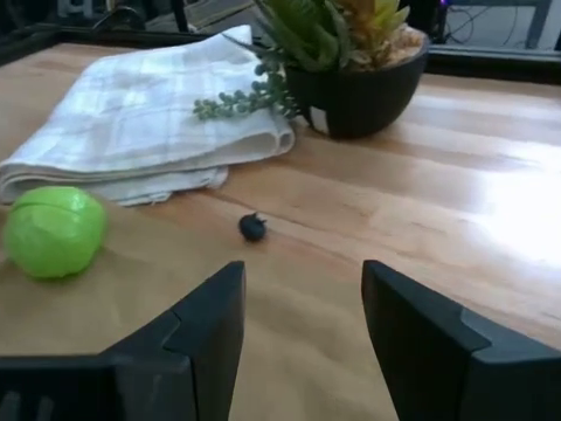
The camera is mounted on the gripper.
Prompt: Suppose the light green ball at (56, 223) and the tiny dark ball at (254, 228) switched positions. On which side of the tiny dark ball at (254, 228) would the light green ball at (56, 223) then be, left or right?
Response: right

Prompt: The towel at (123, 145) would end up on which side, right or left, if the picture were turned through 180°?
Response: right

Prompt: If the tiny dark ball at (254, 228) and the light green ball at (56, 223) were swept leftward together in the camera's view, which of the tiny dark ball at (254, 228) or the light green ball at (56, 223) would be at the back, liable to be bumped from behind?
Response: the tiny dark ball

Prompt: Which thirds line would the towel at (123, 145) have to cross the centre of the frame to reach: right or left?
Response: right

